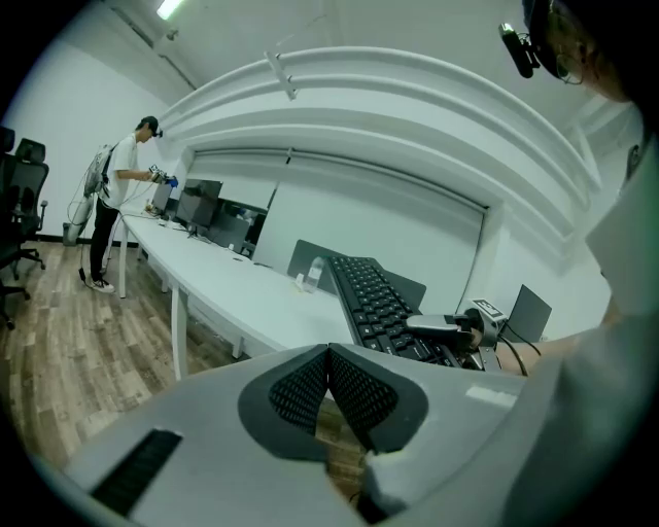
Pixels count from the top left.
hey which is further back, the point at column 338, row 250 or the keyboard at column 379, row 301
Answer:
The point at column 338, row 250.
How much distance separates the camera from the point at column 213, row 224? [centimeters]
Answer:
Approx. 108.2 cm.
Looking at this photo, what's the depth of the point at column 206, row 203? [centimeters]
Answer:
Approx. 94.5 cm.
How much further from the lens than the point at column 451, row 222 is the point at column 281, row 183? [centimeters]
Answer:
Approx. 31.5 cm.
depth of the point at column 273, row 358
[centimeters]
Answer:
Approx. 8.1 cm.
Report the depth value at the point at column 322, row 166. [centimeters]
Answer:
Approx. 122.8 cm.
